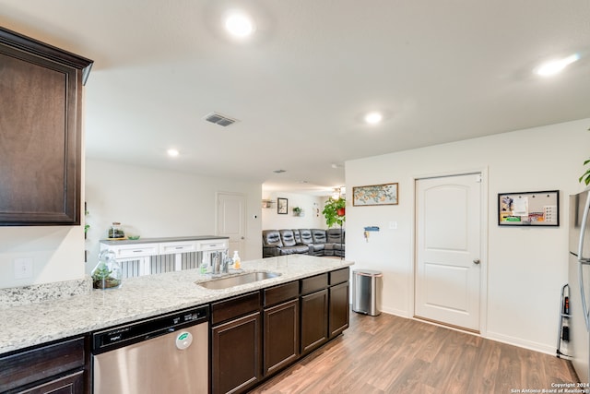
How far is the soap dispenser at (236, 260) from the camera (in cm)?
269.7
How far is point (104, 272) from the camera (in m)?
1.923
